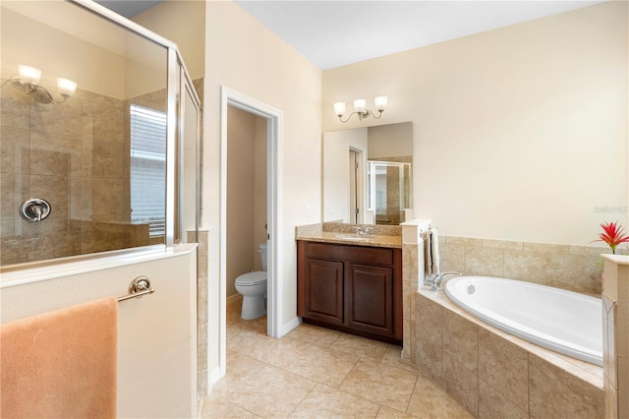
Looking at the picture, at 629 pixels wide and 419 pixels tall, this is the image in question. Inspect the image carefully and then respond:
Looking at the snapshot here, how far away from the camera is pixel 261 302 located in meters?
2.95

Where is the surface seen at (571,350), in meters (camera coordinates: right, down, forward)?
(1.15, 0.63, 1.21)

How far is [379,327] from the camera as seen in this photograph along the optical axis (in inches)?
92.3

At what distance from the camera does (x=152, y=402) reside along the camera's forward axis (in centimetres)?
112

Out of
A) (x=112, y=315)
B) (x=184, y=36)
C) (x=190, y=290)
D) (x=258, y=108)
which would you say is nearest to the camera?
(x=112, y=315)

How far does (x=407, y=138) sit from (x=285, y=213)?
1.43 meters

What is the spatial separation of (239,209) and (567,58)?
350 centimetres

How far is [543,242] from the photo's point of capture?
2.19 meters

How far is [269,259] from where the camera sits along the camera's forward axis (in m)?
2.49

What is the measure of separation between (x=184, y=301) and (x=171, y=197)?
1.63ft

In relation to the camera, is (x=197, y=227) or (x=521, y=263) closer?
(x=197, y=227)

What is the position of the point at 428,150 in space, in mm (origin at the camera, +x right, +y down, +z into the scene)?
(1114, -569, 2625)

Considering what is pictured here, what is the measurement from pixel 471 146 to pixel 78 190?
10.2ft

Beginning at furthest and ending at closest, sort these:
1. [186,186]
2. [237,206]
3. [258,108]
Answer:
[237,206] → [258,108] → [186,186]

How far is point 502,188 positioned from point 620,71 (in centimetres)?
109

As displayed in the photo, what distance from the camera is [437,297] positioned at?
76.8 inches

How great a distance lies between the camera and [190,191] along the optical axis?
1.68 metres

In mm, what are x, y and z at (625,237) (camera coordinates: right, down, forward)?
(2093, 188, 1815)

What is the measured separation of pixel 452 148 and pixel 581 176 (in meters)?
0.94

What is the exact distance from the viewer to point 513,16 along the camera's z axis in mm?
2174

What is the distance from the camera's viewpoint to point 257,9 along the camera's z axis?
2.11 m

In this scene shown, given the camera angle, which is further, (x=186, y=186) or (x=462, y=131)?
(x=462, y=131)

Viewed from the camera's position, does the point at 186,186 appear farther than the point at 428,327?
No
